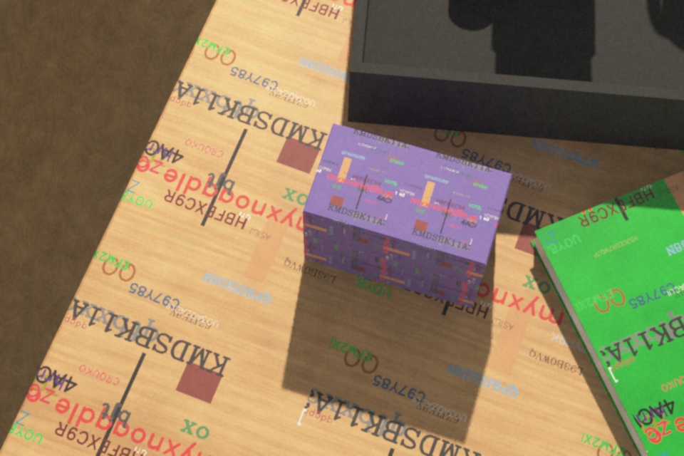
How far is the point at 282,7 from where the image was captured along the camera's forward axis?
101.5 centimetres

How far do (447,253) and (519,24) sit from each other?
0.746ft

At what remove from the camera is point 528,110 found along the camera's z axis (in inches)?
37.13

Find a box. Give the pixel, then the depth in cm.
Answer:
(403, 214), 86.7 cm

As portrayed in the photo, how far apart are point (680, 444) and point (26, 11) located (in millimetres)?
614

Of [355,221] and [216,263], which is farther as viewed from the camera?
[216,263]

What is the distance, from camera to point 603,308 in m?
0.92

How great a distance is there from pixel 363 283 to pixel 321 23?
19.6cm

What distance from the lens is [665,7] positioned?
101.5 centimetres

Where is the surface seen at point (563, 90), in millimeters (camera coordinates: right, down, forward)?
(142, -88, 912)

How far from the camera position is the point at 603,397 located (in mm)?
916

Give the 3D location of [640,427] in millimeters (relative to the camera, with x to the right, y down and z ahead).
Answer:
(186, 124, 888)

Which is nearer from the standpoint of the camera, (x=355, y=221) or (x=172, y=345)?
(x=355, y=221)

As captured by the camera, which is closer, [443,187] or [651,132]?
[443,187]

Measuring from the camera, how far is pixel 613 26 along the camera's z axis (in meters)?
1.01

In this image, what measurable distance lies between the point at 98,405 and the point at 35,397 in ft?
0.14

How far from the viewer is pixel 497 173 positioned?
34.56 inches

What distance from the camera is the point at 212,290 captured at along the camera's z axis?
938 millimetres
